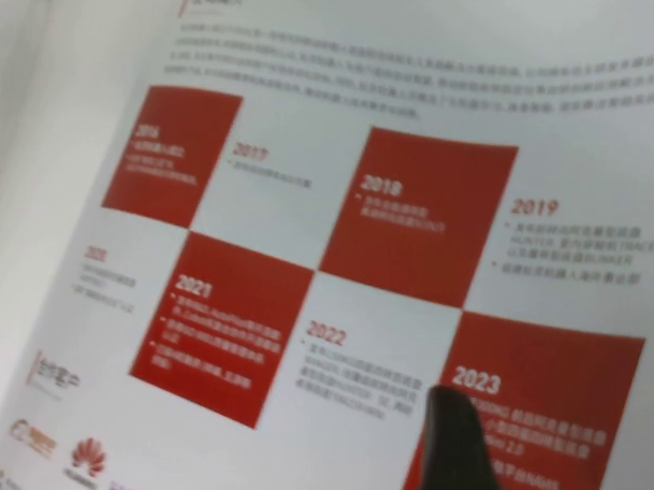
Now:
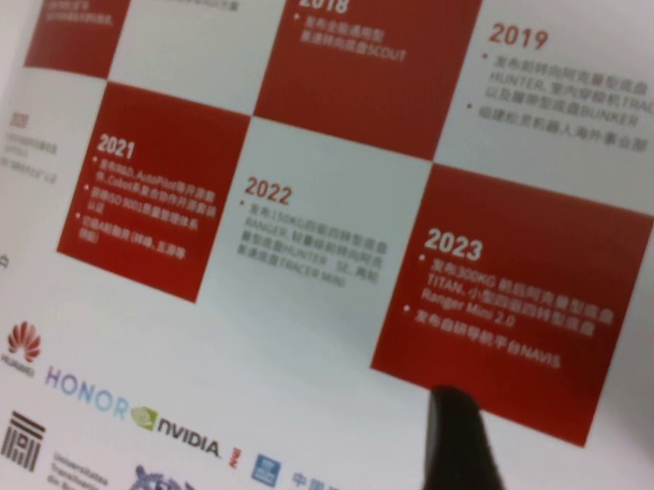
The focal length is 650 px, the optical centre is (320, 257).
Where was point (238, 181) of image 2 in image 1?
[301, 323]
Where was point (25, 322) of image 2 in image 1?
[91, 439]
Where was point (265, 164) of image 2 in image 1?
[325, 311]
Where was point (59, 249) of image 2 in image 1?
[131, 373]
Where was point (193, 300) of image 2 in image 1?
[253, 425]
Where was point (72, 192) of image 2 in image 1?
[148, 322]
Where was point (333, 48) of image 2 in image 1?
[386, 221]
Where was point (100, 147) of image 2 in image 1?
[178, 285]
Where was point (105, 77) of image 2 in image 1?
[187, 227]
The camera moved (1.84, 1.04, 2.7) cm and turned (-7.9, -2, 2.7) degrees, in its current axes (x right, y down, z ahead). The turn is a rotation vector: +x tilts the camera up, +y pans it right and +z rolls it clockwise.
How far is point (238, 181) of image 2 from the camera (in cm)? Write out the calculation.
Match in image 1: (301, 323)
Lens distortion: small
Without the rotation = (301, 323) rotated by (7.9, 2, -2.7) degrees = (325, 233)
Parallax in x = 325 - 238 = 87 px
Pixels from centre = 325 - 320 = 5 px
Depth = (focal length * move right - pixels from centre * move ahead) / parallax = (650 * 1.84 - 5 * 2.7) / 87 = (1196 - 13.5) / 87 = 1182.5 / 87 = 13.6 cm
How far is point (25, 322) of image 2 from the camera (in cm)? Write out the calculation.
Match in image 1: (91, 439)
Lens distortion: small
Without the rotation = (91, 439) rotated by (7.9, 2, -2.7) degrees = (129, 353)
Parallax in x = 129 - 25 = 104 px
Pixels from centre = 129 - 320 = -191 px
Depth = (focal length * move right - pixels from centre * move ahead) / parallax = (650 * 1.84 - (-191) * 2.7) / 104 = (1196 - (-515.7)) / 104 = 1711.7 / 104 = 16.5 cm
